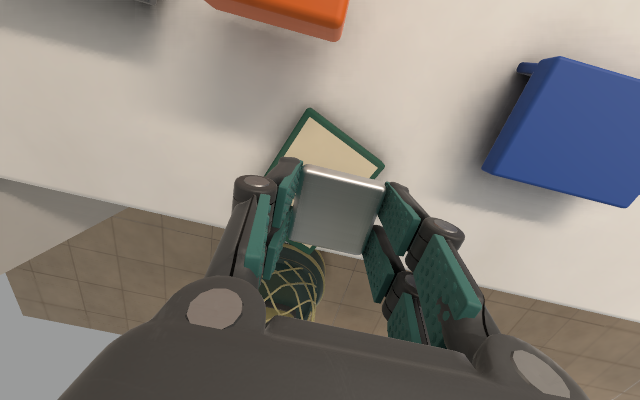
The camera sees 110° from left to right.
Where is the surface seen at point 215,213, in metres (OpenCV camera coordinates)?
(-0.120, 0.016, 0.262)

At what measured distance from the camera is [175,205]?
0.855 ft

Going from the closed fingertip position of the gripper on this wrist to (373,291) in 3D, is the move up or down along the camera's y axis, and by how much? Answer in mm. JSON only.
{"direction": "down", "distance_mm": 35}

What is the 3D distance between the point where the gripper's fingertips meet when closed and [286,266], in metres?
1.110

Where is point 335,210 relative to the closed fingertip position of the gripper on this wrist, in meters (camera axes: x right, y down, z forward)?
(0.001, -0.006, 0.003)

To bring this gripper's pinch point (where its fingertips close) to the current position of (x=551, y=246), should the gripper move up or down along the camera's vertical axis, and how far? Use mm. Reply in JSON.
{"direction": "down", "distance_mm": 41}

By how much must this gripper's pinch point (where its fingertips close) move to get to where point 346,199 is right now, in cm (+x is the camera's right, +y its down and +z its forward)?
(0.7, -1.2, 0.0)

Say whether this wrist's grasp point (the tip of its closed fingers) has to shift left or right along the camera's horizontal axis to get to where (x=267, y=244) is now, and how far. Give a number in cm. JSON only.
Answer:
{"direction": "left", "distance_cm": 3.4}

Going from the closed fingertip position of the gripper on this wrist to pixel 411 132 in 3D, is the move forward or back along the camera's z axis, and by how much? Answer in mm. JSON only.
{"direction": "forward", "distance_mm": 89}

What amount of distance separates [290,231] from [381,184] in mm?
61

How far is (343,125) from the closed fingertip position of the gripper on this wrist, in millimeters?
123

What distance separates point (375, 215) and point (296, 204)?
0.046 meters

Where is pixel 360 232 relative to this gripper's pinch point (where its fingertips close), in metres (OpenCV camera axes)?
(0.016, 0.008, 0.009)

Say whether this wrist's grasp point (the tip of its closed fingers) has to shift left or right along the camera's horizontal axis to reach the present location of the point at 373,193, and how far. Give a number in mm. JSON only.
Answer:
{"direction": "right", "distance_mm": 22}

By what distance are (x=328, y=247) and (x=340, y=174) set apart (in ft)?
0.155

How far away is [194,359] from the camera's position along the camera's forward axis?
28 millimetres

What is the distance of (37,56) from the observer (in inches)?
8.09

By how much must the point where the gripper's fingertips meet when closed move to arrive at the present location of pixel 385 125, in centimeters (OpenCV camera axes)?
(5.4, -8.3, 8.8)

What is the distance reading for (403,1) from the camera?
179 millimetres
